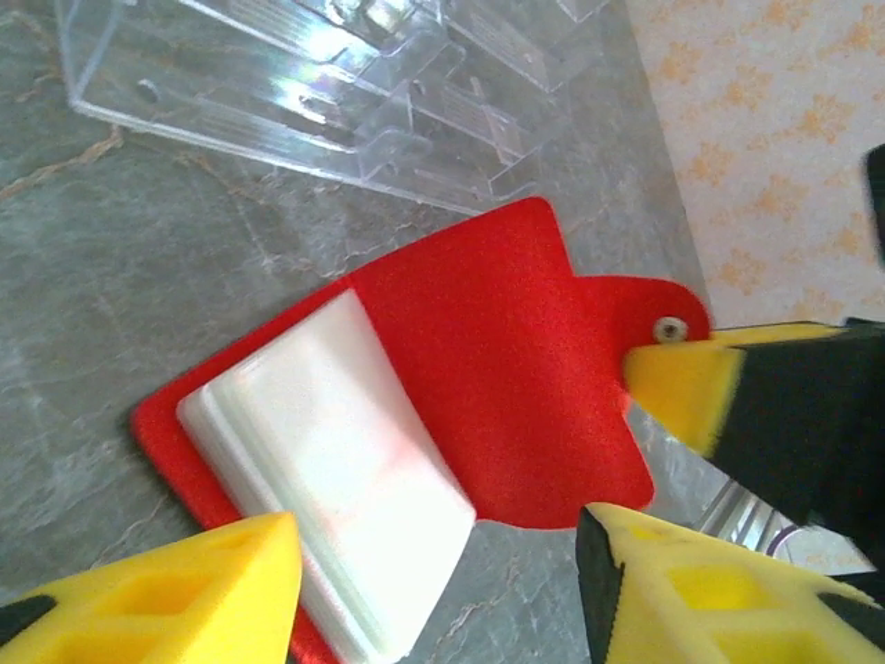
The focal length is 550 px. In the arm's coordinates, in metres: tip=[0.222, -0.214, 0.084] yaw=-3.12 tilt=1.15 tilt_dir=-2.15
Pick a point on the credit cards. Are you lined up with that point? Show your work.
Credit cards: at (331, 472)
Going straight down, the gripper lands at: (213, 543)
Error right in the picture ≈ 0.023 m
Error up in the picture ≈ 0.019 m
Picture right, in the arm's axes = (cos(yaw), sin(yaw)) = (cos(-3.12), sin(-3.12)) = (-1.000, -0.022)
Picture up, in the arm's axes = (-sin(yaw), cos(yaw)) = (0.022, -1.000)
Move = error right · picture right + error up · picture up = 0.023 · (-1.000, -0.022) + 0.019 · (0.022, -1.000) = (-0.023, -0.020) m
New position = tip + move = (0.222, -0.214) + (-0.023, -0.020) = (0.199, -0.234) m
Distance to move = √((-0.023)² + (-0.020)²) = 0.030 m
Lined up (within 0.02 m)? 0.030 ≥ 0.02, so no
